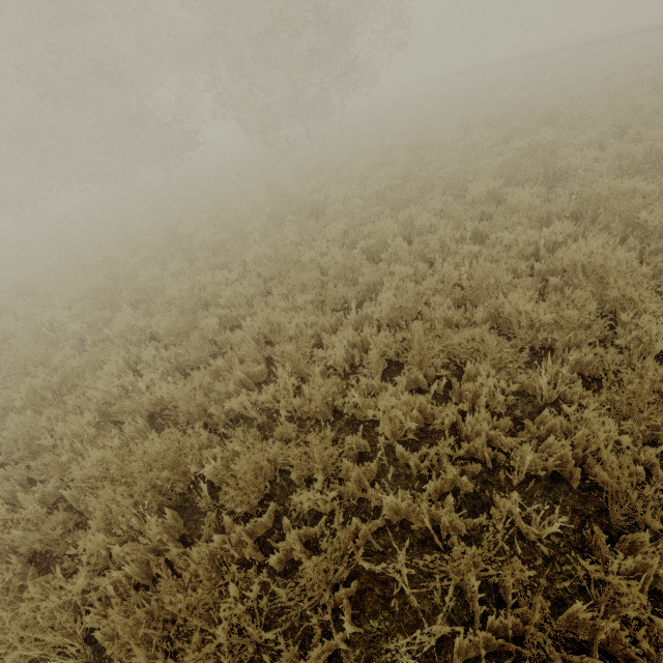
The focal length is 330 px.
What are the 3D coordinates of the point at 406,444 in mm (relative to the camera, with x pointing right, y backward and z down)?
(793, -3502, 1198)

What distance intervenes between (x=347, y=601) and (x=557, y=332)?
330 cm

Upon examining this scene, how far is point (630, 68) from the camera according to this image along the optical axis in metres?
13.3

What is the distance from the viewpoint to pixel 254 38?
16141 mm

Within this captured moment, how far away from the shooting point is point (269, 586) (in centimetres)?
279

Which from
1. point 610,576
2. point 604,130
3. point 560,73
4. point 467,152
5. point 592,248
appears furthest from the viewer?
point 560,73

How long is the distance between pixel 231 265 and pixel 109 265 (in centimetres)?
401

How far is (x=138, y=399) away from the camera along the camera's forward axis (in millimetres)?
4641

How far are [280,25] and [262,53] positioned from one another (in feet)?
5.12

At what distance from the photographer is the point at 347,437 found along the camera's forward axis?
3479mm

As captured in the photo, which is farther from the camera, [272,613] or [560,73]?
[560,73]

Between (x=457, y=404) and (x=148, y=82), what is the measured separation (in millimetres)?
20156

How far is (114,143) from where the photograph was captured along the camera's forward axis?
795 inches

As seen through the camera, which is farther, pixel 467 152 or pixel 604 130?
pixel 467 152

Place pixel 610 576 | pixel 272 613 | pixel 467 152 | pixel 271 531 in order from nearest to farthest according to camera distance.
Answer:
pixel 610 576 < pixel 272 613 < pixel 271 531 < pixel 467 152

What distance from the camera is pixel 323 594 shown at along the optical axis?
96.6 inches

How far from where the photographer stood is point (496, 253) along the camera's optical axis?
5.62m

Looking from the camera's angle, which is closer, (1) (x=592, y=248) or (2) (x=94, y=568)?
(2) (x=94, y=568)

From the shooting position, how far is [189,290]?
660 cm

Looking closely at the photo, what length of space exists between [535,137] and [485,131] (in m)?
3.80

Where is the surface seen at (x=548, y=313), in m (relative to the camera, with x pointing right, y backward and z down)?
(2.43, -3.71, -0.20)

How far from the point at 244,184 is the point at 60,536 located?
13742 mm
